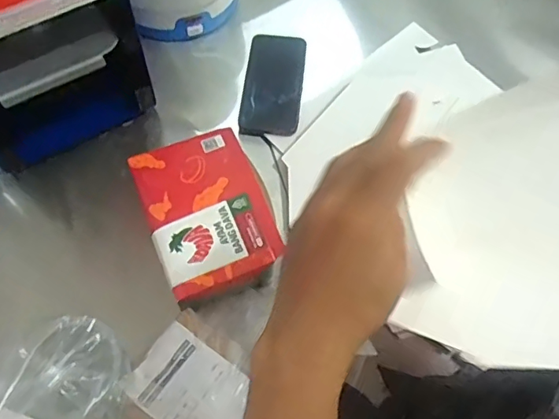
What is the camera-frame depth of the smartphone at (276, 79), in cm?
69.2
